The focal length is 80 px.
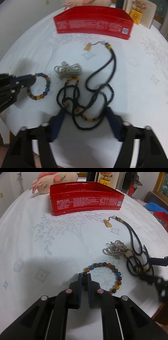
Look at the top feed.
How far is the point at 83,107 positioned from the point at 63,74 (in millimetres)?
74

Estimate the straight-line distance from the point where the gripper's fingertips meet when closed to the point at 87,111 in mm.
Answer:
11

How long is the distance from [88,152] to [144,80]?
0.17 m

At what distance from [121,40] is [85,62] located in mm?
140

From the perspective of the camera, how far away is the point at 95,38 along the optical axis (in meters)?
0.20

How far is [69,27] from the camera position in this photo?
20.5 cm

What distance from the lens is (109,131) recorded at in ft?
0.33

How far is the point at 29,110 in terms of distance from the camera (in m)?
0.12

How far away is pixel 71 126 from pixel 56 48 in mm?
190

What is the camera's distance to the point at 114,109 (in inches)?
4.45

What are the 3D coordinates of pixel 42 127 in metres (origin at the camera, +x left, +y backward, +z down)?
(0.045, -0.068, 0.046)

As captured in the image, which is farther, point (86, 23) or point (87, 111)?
point (86, 23)

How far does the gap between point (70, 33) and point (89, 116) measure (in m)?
0.25

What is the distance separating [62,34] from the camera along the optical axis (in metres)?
0.23

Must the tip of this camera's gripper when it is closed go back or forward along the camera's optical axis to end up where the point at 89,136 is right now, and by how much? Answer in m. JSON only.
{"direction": "back", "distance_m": 0.028}

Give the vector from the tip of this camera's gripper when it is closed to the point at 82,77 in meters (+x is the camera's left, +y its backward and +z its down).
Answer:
(0.006, -0.017, -0.056)

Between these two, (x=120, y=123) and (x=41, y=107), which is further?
(x=41, y=107)

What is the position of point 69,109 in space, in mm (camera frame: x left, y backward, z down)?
(23, -120, 40)

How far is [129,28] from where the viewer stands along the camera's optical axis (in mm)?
156

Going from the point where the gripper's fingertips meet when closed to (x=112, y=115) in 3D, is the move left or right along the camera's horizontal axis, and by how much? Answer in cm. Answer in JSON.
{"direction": "right", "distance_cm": 3.2}

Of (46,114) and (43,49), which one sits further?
(43,49)

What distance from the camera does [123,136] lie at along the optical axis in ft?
0.19

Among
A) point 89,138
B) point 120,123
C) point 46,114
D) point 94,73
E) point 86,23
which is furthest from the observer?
point 86,23

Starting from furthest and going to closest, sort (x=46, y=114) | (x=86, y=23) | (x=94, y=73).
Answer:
1. (x=86, y=23)
2. (x=94, y=73)
3. (x=46, y=114)

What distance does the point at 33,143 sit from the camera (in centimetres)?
9.4

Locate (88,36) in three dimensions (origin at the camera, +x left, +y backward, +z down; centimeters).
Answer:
(-1.4, -20.5, -14.3)

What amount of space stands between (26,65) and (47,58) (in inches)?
2.94
